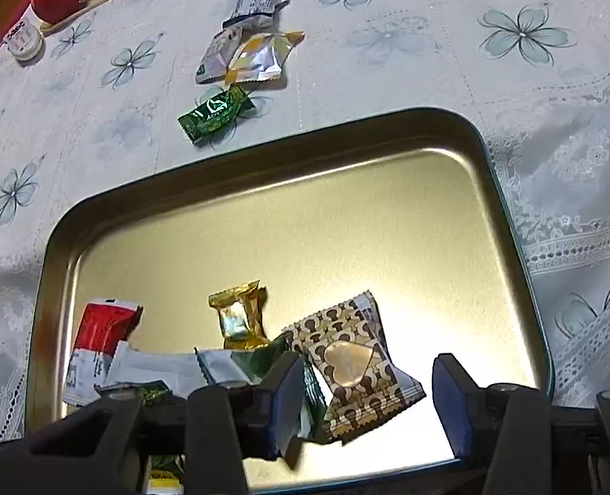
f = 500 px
> The point at <251, 444> and the point at <419, 78>: which one is nearer to the camera?
The point at <251, 444>.
> Tell me the distance between the camera and the point at <545, 84>.
32 cm.
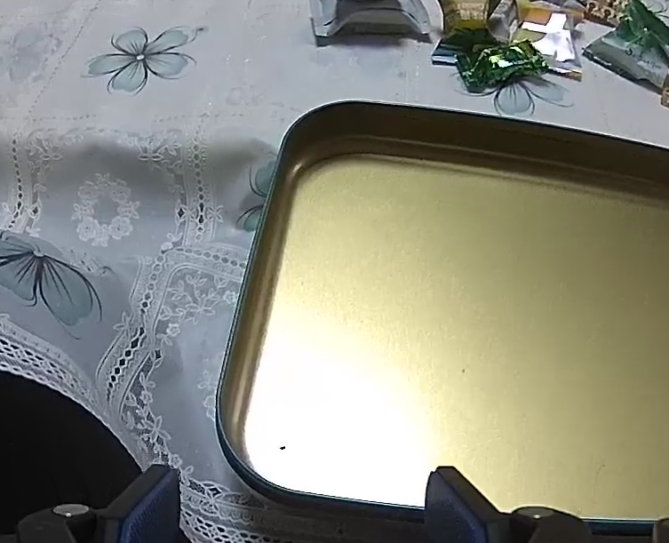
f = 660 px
> The point at <585, 113> and the point at <194, 376>: which one is nearer to the camera?
The point at <194, 376>.
> Tell me the distance between the camera and the point at <40, 128>.
40 cm.
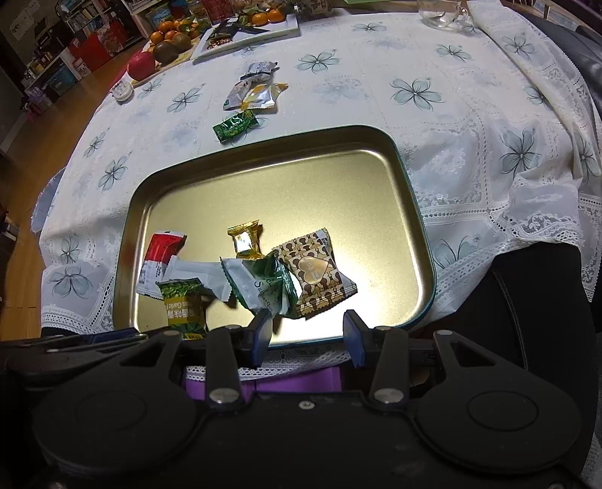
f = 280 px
> The point at <123, 240> and the point at <532, 203>: which one is nearer to the camera?
The point at <532, 203>.
> Tell me the distance between the camera and the point at <181, 347>.
8 cm.
